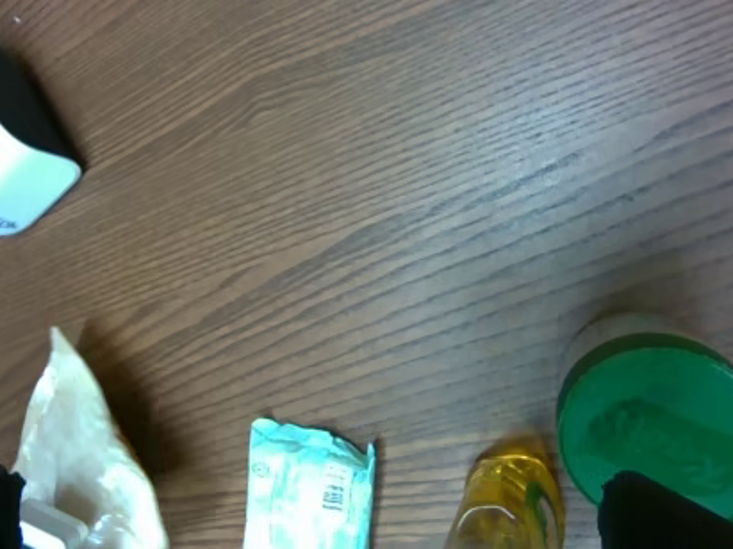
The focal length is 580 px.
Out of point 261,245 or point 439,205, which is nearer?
point 439,205

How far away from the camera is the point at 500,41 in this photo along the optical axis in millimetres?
282

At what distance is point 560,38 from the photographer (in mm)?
274

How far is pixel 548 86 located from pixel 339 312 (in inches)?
6.06

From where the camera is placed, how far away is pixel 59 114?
37.5cm

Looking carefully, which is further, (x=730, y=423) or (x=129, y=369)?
(x=129, y=369)

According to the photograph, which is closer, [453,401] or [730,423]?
[730,423]

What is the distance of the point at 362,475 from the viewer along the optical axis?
0.30 meters

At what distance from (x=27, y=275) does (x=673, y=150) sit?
405 millimetres

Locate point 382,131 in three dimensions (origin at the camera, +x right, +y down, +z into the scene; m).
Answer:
(0.008, -0.075, 0.305)

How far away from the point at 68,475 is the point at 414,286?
23.8 cm

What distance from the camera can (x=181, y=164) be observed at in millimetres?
347

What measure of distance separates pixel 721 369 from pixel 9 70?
16.42 inches

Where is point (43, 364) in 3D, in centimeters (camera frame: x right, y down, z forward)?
(-23.4, 6.5, 40.0)

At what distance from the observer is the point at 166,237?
1.166 feet

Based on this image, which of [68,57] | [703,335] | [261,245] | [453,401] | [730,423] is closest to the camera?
[730,423]

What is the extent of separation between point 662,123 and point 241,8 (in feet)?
0.74

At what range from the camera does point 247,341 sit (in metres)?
0.34

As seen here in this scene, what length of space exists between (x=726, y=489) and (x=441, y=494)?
0.488 ft

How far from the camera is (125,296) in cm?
37.0

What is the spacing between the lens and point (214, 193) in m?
0.34

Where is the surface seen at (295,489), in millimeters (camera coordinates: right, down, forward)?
(-40, 119, 315)

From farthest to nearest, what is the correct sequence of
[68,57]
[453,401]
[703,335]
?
[68,57] > [453,401] > [703,335]
